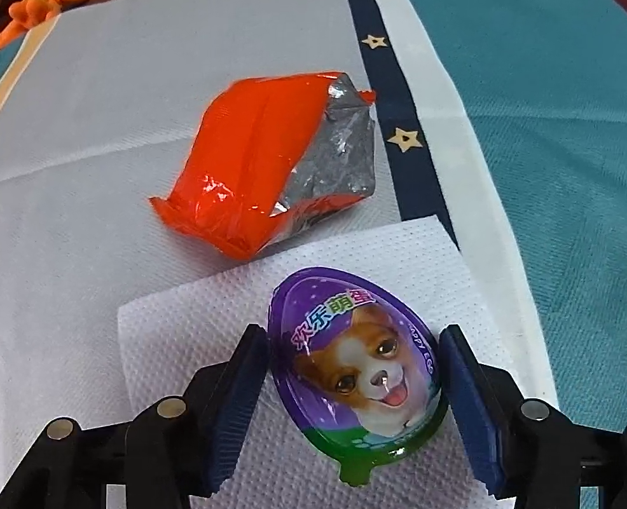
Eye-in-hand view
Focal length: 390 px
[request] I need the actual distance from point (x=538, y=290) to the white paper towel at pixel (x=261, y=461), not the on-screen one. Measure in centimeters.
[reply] Around 12.1 cm, point to point.
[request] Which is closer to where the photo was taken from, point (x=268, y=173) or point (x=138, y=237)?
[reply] Point (x=268, y=173) is closer.
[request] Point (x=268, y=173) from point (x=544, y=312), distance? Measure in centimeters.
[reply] They're about 11.5 cm apart.
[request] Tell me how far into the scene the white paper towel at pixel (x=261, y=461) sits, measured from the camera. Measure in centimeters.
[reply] Estimated at 11.6 cm.
